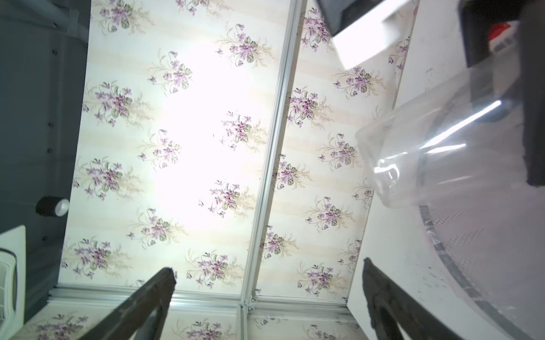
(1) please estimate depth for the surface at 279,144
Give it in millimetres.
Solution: about 638 millimetres
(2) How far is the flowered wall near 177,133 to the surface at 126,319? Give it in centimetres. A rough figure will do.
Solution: about 60 centimetres
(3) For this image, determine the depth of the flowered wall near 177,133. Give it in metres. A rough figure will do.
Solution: about 0.59 metres
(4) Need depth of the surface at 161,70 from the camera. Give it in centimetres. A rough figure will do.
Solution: about 57 centimetres
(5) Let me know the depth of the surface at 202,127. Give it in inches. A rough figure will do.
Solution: about 24 inches
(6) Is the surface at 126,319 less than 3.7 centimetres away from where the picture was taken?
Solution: no
